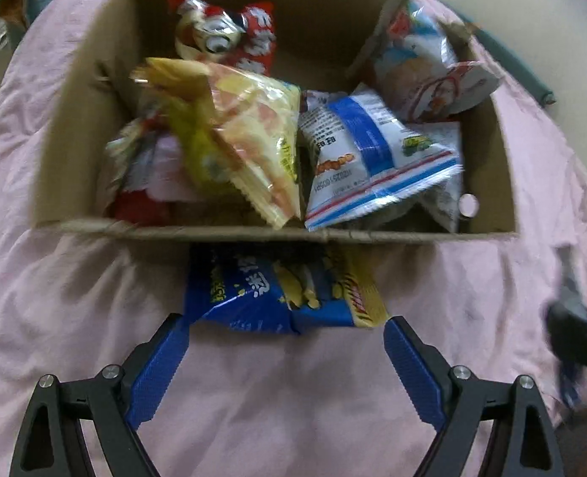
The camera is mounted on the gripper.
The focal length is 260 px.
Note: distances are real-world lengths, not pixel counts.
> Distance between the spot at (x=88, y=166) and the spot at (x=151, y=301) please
8.7 cm.
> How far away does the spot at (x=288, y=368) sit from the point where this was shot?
14.4 cm.
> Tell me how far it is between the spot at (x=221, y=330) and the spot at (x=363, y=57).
23.2 cm.
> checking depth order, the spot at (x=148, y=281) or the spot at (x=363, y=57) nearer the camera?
The spot at (x=148, y=281).
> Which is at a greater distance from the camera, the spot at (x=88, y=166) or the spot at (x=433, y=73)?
The spot at (x=433, y=73).
